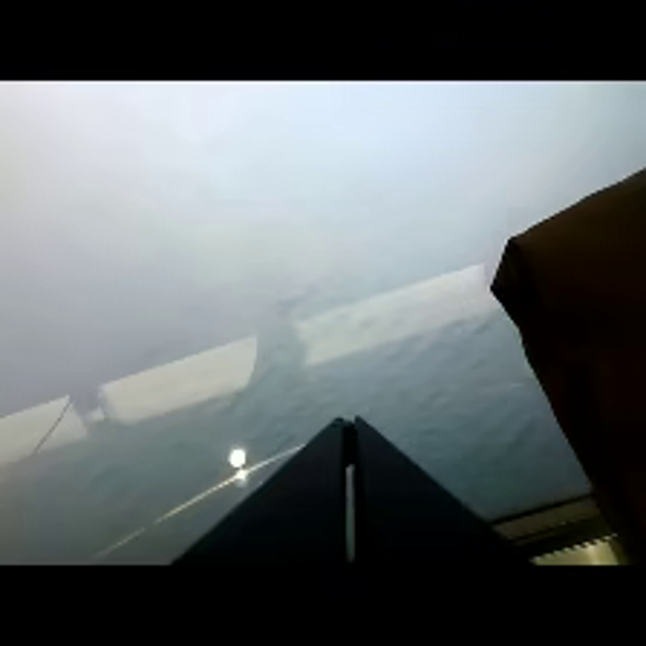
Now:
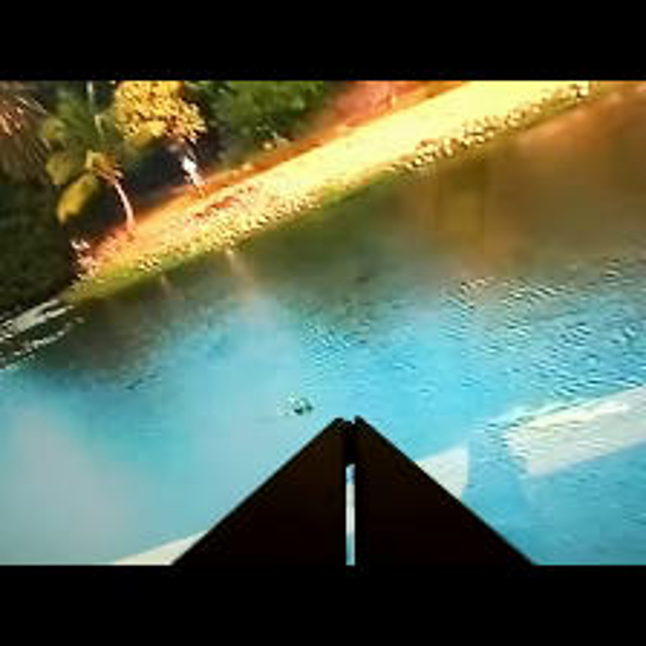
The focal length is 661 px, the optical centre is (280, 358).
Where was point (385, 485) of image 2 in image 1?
on the gripper
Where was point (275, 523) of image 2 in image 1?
on the gripper
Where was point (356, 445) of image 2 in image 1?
on the gripper
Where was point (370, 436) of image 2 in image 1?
on the gripper
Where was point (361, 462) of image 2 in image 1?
on the gripper
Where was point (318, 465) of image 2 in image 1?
on the gripper
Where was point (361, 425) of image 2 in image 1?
on the gripper
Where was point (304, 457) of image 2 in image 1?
on the gripper
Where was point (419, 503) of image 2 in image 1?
on the gripper
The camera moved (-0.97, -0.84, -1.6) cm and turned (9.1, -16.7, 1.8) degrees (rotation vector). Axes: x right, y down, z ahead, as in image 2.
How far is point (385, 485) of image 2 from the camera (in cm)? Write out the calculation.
Match in image 1: it moves with the camera, so can't triangulate
Estimated depth ~ 12.3 cm
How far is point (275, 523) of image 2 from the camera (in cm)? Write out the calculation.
Match in image 1: it moves with the camera, so can't triangulate
Estimated depth ~ 10.8 cm
